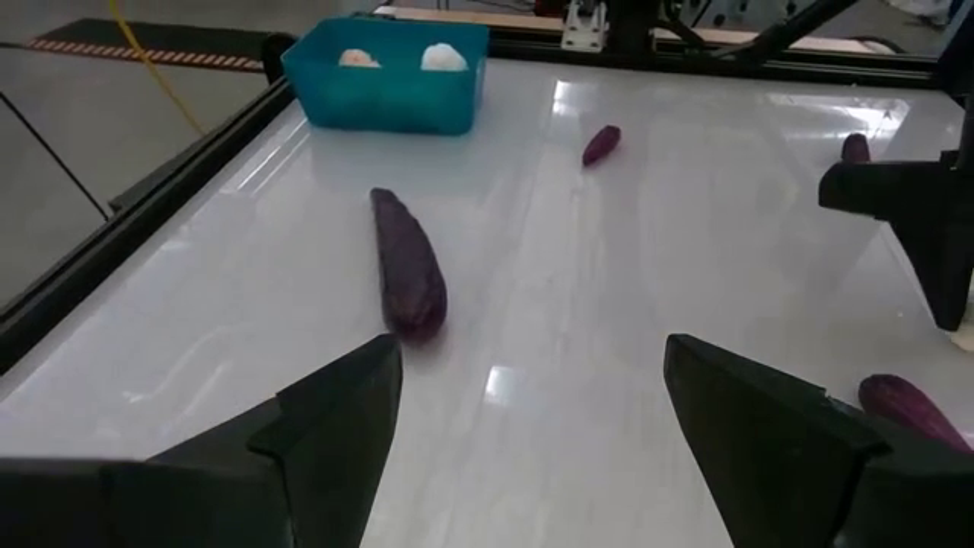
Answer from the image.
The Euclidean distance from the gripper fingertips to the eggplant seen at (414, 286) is 19.6 cm.
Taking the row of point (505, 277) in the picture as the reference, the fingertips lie below it.
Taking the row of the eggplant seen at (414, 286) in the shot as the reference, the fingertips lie below it.
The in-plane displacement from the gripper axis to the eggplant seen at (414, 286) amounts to 5.7 cm left and 5.0 cm down.
